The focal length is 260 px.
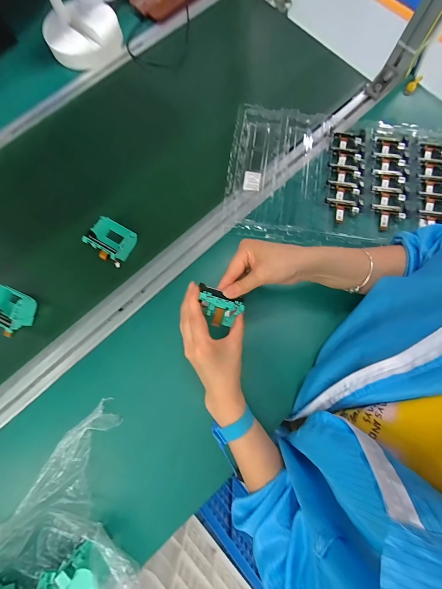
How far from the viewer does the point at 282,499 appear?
1.032 ft

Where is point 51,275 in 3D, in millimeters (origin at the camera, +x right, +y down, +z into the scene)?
(-331, -38, 509)

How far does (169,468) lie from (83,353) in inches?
10.30

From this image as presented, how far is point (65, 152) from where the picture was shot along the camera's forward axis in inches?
22.38

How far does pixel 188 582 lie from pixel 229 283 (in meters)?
0.609

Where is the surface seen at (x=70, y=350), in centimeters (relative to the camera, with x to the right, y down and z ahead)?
(-26.2, 9.7, 45.2)

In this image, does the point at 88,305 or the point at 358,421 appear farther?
the point at 88,305

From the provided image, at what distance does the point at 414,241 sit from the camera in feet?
1.250

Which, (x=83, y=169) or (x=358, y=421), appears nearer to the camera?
(x=358, y=421)

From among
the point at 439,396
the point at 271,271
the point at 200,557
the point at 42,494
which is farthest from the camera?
the point at 200,557

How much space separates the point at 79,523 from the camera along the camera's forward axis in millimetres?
390

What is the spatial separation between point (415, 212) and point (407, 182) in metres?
0.061

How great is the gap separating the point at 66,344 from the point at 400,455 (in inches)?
19.03

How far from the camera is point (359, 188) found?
492 mm

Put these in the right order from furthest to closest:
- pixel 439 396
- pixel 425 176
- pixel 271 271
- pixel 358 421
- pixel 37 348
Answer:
pixel 425 176, pixel 37 348, pixel 271 271, pixel 358 421, pixel 439 396

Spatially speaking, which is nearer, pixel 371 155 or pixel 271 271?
pixel 271 271

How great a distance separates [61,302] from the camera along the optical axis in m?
0.474

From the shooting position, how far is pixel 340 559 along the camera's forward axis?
0.700 ft

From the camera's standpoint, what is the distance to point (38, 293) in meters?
0.483

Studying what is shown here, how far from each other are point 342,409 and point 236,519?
0.718 feet

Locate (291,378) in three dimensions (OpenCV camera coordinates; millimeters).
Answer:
(117, 140, 435)

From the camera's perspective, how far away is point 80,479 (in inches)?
15.68

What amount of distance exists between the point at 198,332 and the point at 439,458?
0.241m
